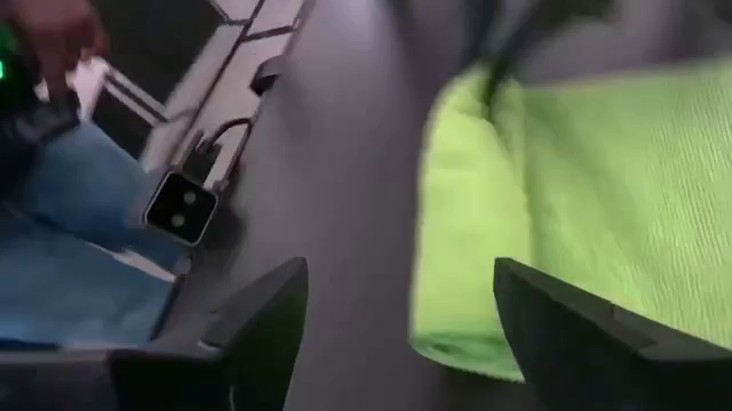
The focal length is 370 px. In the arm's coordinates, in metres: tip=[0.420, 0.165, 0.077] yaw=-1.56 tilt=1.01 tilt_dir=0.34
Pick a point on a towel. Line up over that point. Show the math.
Towel: pixel (578, 186)
Where the gripper would land: (441, 305)
Offset right in the picture ~ 0.061 m
Offset up in the picture ~ 0.058 m
Picture right, in the arm's axes = (cos(yaw), sin(yaw)) = (cos(-1.56), sin(-1.56)) = (0.011, -1.000)
Picture up, in the arm's axes = (-sin(yaw), cos(yaw)) = (1.000, 0.011)
Move = offset right * picture right + offset up * picture up = 0.061 * (0.011, -1.000) + 0.058 * (1.000, 0.011) = (0.059, -0.060) m
Goal = tip + move = (0.420, 0.165) + (0.059, -0.060) = (0.479, 0.105) m
Length of the move = sqrt(0.059**2 + (-0.060)**2) = 0.084 m
Already lined up (within 0.02 m)? 0.084 >= 0.02, so no
